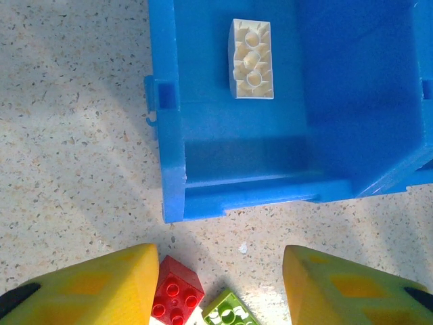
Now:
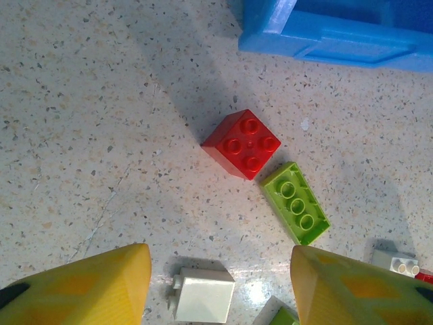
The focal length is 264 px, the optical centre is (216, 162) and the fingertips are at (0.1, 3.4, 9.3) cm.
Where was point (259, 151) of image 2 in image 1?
[183, 306]
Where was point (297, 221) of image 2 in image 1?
out of view
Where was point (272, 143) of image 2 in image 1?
[193, 300]
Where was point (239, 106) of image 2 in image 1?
[178, 245]
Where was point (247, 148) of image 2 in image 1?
[172, 306]
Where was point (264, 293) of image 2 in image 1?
out of view
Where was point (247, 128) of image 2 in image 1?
[170, 292]
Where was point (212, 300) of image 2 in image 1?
out of view
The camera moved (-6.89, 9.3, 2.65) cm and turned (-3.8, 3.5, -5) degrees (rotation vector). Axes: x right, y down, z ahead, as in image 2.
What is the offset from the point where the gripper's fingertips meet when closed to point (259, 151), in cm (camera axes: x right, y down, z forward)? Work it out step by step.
Match in image 1: (183, 306)
Lens distortion: small
Without the rotation = (183, 306) rotated by (3.8, -3.5, 5) degrees = (156, 281)
Shift in y = 281 - 151 = 130 px
Pixels from centre = 281 - 162 = 119 px
Depth = (focal length × move down - pixels from centre × move ahead) / shift = (264 × 9.3 - 119 × 2.65) / 130 = (2455.2 - 315.35) / 130 = 2139.85 / 130 = 16.5 cm
Right of the camera = (x - centre x) × depth / focal length = (259 - 216) × 16.5 / 264 = 2.7 cm
Down from the camera = (y - centre y) × depth / focal length = (151 - 162) × 16.5 / 264 = -0.7 cm
From the fingertips = (right, down, depth) - fingertips = (2.7, -0.7, 16.5) - (0.1, 3.4, 9.3) = (2.6, -4.1, 7.2) cm
Between the fingers? no
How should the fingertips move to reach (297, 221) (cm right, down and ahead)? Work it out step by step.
Match in image 1: out of view, so can't triangulate
Depth by eye ≈ 20.6 cm
Right of the camera = (x - centre x) × depth / focal length = (297 - 216) × 20.6 / 264 = 6.3 cm
Down from the camera = (y - centre y) × depth / focal length = (221 - 162) × 20.6 / 264 = 4.6 cm
From the fingertips = (right, down, depth) - fingertips = (6.3, 4.6, 20.6) - (0.1, 3.4, 9.3) = (6.2, 1.2, 11.3) cm
Between the fingers? no
